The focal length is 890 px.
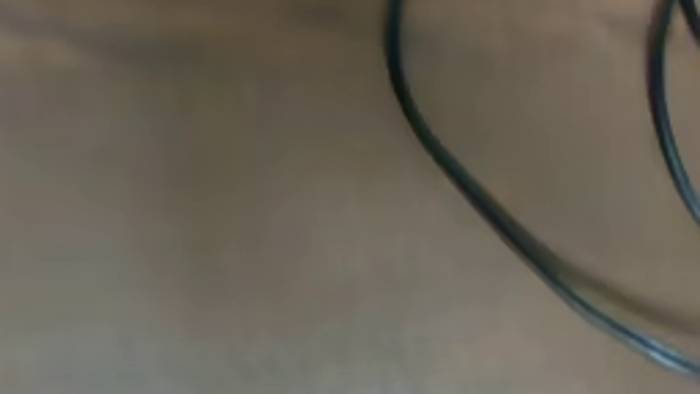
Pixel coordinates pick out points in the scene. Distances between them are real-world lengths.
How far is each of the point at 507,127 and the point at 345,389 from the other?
0.338 feet

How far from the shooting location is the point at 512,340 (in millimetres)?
290

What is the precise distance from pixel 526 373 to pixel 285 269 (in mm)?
86

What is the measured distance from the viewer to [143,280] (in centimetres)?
28.2

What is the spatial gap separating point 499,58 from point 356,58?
48mm

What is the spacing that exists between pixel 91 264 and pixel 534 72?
0.156 meters

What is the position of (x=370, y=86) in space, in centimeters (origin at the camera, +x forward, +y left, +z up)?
(30.0, -0.8, 3.6)

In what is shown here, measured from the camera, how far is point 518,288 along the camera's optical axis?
0.293m

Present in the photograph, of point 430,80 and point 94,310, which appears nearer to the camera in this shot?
point 94,310

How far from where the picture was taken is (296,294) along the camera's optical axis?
11.25 inches

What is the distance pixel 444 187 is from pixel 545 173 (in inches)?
1.41

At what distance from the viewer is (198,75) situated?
0.295 meters

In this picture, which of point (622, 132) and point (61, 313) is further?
point (622, 132)

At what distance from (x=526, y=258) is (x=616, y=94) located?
6.8 centimetres

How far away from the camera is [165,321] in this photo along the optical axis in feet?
0.920

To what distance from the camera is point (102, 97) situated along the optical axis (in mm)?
290

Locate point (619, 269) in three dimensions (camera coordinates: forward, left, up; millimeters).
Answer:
(297, -93, -25)

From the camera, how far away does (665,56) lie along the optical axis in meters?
0.313

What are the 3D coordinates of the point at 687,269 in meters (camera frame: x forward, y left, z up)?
(0.300, -0.119, -0.025)

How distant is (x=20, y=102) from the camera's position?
0.288 metres

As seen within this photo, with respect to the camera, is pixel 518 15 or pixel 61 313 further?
pixel 518 15
